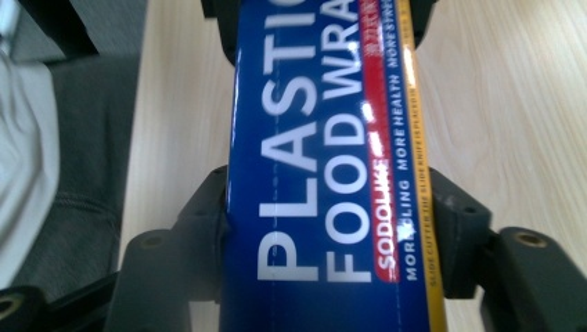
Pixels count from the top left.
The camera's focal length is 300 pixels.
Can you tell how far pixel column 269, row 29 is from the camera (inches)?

3.2 inches

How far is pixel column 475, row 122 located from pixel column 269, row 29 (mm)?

195 millimetres

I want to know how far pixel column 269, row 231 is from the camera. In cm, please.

6.9 centimetres

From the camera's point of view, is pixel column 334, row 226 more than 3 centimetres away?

Yes

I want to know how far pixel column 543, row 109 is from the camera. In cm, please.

22.1 centimetres

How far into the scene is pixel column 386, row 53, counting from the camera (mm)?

78 millimetres

